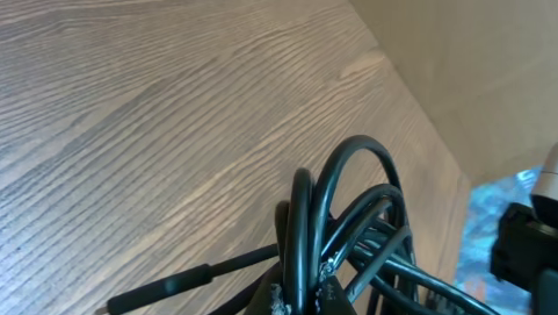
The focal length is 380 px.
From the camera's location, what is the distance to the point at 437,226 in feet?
2.35

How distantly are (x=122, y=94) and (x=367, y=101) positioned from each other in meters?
0.47

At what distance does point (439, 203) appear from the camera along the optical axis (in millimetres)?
756

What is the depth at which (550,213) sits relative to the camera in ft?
0.48

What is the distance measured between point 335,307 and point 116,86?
0.38 m

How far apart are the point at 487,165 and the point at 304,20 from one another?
1.879 feet

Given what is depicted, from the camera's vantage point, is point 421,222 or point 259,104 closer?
point 259,104

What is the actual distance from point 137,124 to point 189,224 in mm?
113

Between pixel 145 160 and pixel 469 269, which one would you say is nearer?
pixel 145 160

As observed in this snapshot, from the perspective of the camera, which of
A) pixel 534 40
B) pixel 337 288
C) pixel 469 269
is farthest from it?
pixel 469 269

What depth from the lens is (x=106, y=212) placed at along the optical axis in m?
0.34

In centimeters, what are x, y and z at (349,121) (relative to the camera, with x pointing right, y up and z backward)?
(12.5, 6.3, -65.3)

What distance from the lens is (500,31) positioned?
2.428 feet

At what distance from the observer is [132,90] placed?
0.40m

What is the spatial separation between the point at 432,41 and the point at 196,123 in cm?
61.9

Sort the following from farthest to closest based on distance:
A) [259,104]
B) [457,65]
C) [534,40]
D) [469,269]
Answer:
[469,269]
[457,65]
[534,40]
[259,104]

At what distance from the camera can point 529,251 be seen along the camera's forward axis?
0.17 meters

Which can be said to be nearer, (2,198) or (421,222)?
(2,198)

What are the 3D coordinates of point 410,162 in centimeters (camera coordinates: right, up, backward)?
(26.5, -0.9, -74.2)

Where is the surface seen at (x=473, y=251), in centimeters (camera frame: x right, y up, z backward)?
(55.0, -26.5, -101.8)

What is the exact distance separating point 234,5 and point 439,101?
547 millimetres

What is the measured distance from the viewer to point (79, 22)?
393mm

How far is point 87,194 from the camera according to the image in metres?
0.33
